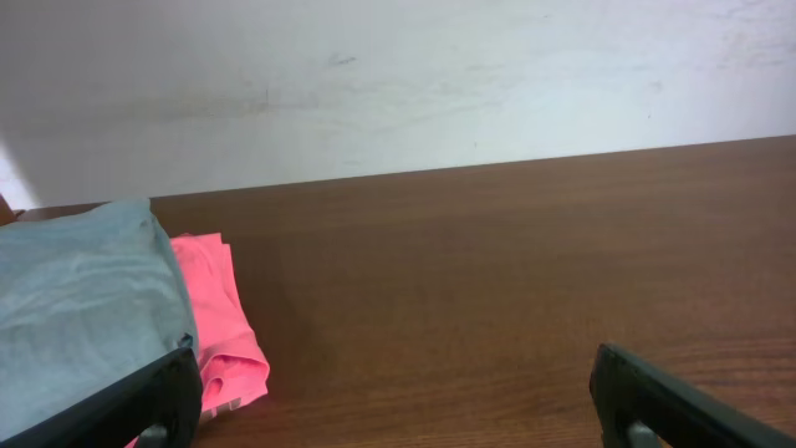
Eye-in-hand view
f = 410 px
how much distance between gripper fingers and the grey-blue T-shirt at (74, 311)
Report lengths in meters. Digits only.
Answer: 0.245
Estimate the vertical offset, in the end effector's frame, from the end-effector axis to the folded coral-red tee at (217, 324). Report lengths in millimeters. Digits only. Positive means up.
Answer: -125
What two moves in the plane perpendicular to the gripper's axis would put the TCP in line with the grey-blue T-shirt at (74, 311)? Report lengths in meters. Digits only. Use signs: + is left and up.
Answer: 0.196, -0.081
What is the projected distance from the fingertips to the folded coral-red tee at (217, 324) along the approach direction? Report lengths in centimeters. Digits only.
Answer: 16.4
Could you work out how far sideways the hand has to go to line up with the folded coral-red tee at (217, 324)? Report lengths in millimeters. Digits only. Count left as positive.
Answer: 135
